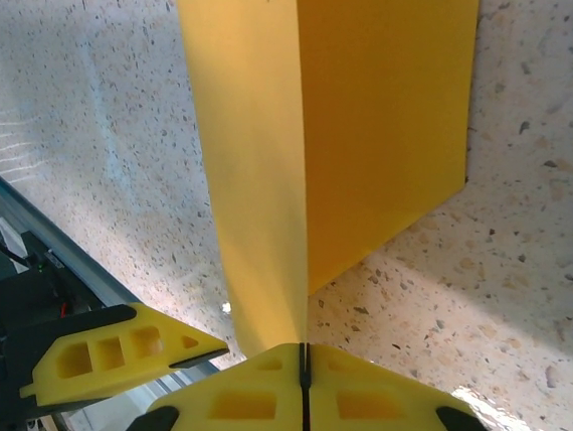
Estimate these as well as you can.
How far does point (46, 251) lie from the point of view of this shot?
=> The camera's distance to point (46, 251) comes out to 0.440 meters.
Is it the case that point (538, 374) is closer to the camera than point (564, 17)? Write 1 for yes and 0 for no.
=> 0
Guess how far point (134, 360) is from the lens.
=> From the lens, point (134, 360) is about 0.138 meters away.
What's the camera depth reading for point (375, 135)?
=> The range from the camera to point (375, 135) is 0.076 meters.
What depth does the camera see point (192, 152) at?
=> Point (192, 152) lies at roughly 0.168 meters from the camera.
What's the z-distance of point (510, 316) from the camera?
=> The depth of point (510, 316) is 0.094 meters.
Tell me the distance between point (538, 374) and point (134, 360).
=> The distance of point (538, 374) from point (134, 360) is about 0.124 meters.
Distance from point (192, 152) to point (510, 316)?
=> Point (510, 316) and point (192, 152) are 0.131 meters apart.
